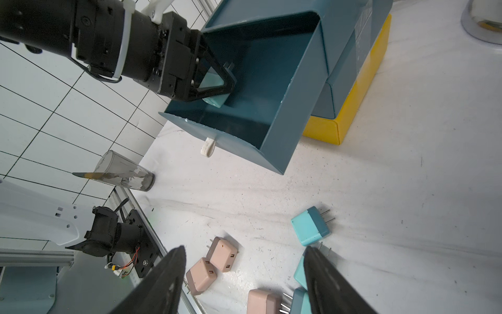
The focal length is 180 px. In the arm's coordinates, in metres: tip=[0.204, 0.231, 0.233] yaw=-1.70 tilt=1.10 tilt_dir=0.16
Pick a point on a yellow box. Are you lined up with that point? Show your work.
Yellow box: at (326, 130)
Spot straight below the gripper: (317, 270)
Offset right in the picture: about 0.061 m
Offset up in the picture: about 0.182 m
Picture right, in the arm's axes = (cos(yaw), sin(yaw)) = (cos(-1.70), sin(-1.70)) = (-0.129, -0.992)
Picture up, in the arm's axes = (-sin(yaw), cos(yaw)) = (0.992, -0.129)
Move = offset right * picture right + offset up * picture up = 0.061 * (-0.129, -0.992) + 0.182 * (0.992, -0.129) = (0.173, -0.084) m
New position = tip + move = (0.204, 0.231) + (0.173, -0.084) = (0.377, 0.147) m
Distance to move = sqrt(0.173^2 + (-0.084)^2) = 0.192 m
Lined up (within 0.02 m)? 0.192 >= 0.02, so no
